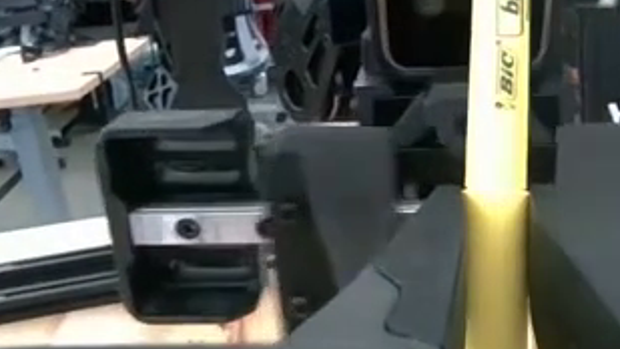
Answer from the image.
How do the point at (69,205) and the yellow highlighter near (498,43) compare, which is closer to the camera?
the yellow highlighter near (498,43)
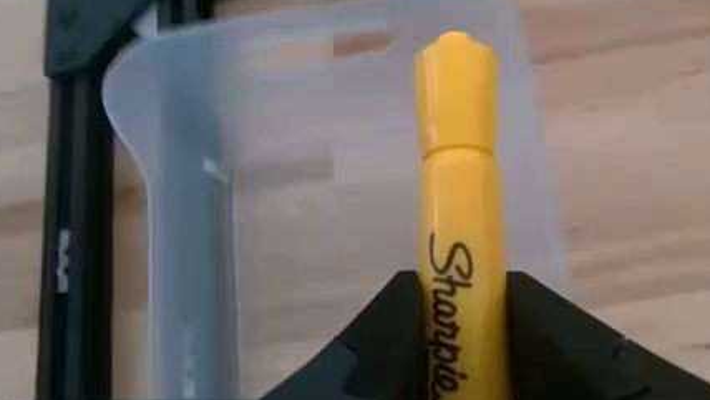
How do the yellow marker near (458,236) and the point at (317,324) compare, which is closer to the camera?
the yellow marker near (458,236)
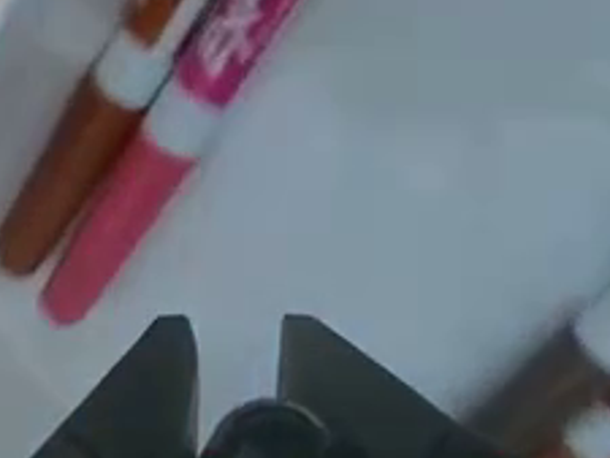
How do the point at (183,253) and the point at (500,131) compare, which is closer to the camera?
the point at (500,131)
